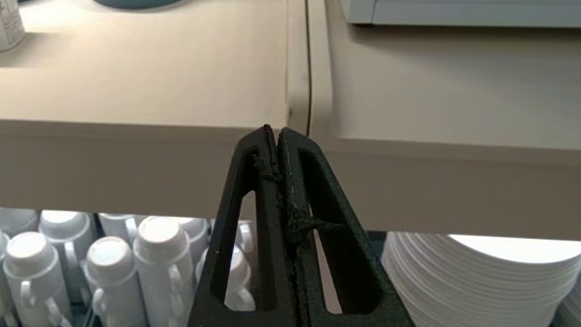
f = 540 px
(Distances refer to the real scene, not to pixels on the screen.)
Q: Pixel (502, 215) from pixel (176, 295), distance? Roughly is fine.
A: My estimate is 42 cm.
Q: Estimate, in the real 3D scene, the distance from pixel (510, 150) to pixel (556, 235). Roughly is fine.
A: My estimate is 11 cm.
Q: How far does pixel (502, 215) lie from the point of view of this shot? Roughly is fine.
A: 44 cm, roughly.
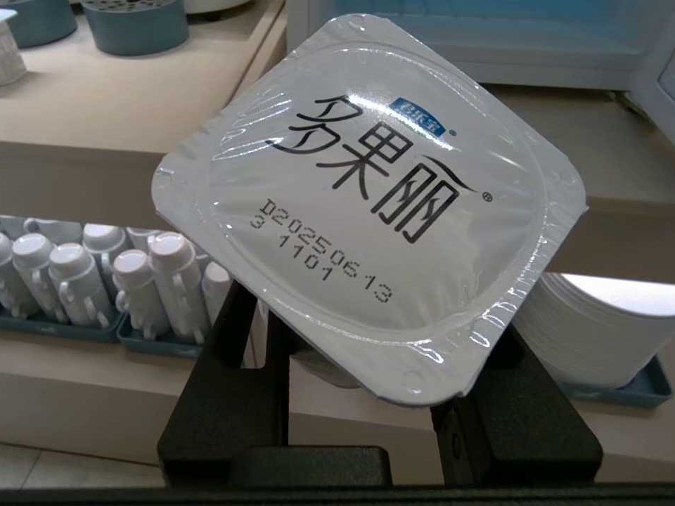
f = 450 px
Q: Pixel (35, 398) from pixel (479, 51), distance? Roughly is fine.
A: My estimate is 93 cm.
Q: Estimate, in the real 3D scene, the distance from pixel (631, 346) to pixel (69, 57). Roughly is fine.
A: My estimate is 85 cm.
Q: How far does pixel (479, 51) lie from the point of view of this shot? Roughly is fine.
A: 46 cm, roughly.
